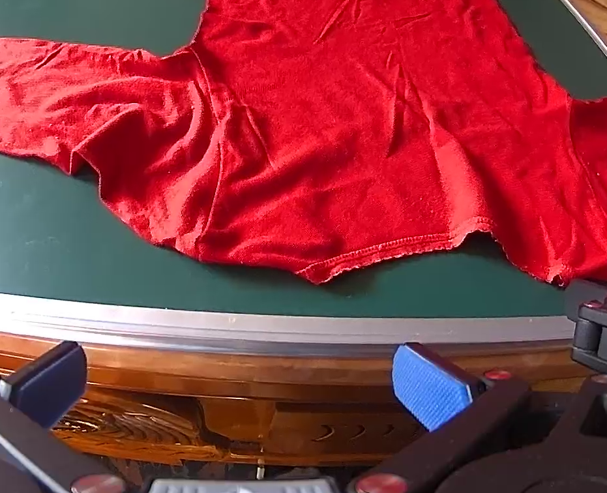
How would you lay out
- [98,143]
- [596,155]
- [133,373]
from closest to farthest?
[133,373] < [98,143] < [596,155]

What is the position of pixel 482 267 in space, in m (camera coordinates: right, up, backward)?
(0.114, -0.014, -0.292)

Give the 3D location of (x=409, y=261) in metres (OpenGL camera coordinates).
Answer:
(0.064, -0.009, -0.288)

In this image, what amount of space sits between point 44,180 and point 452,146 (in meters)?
0.286

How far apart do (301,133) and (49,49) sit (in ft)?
0.774

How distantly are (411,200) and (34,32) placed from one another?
37.6 cm

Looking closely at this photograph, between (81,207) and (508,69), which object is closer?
(81,207)

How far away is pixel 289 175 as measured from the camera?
30.7cm

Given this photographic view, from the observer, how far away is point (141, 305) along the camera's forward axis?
0.248 meters

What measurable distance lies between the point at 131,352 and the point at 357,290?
0.128m

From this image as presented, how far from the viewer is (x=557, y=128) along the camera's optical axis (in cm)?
38.2

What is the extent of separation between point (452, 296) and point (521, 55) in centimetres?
31.9

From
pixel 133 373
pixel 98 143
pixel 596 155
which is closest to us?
pixel 133 373

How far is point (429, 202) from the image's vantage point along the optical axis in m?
0.316

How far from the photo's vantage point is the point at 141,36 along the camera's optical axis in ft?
1.258

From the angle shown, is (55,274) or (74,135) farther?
(74,135)

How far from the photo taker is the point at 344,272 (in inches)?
10.86

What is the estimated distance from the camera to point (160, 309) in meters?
0.247

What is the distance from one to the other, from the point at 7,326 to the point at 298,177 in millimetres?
199

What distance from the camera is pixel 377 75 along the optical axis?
0.385 meters

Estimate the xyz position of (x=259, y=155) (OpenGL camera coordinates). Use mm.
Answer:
(-29, 59, -312)

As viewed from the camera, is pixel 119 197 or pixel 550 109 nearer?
pixel 119 197

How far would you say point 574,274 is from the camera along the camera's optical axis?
28.6 cm
